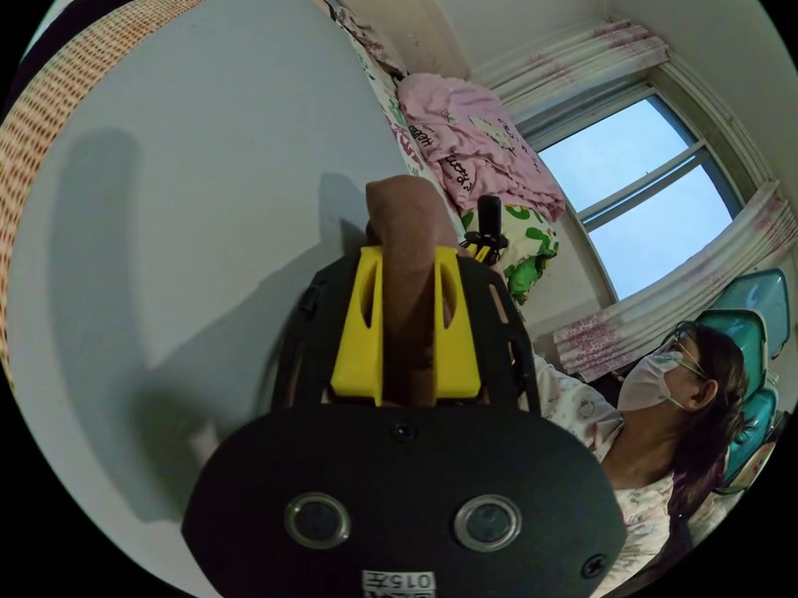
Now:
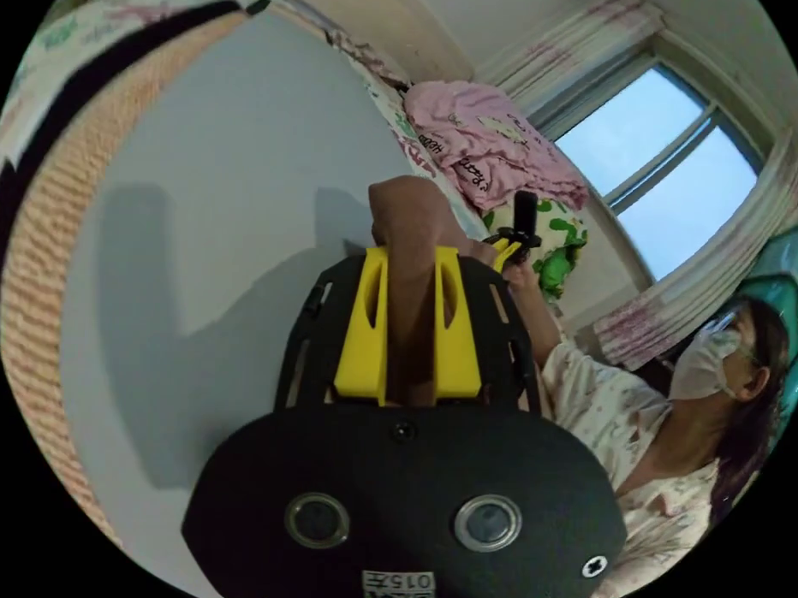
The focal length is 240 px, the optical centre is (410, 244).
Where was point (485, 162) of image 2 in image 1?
[472, 163]
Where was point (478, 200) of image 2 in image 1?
[460, 199]
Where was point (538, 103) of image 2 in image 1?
[528, 112]
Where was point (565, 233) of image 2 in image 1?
[539, 243]
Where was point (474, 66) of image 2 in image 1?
[471, 66]
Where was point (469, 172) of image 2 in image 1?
[455, 170]
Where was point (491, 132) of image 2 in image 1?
[481, 133]
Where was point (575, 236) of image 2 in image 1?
[548, 247]
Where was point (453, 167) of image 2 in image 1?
[440, 162]
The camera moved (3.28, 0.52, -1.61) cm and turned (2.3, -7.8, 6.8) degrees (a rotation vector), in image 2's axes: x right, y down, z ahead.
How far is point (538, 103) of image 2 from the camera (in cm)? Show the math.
Same point in image 1: (528, 112)
Lens distortion: too large to triangulate
Estimated depth ≈ 182.9 cm
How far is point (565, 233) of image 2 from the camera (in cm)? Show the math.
Same point in image 1: (539, 243)
Lens distortion: too large to triangulate
Estimated depth ≈ 99.4 cm
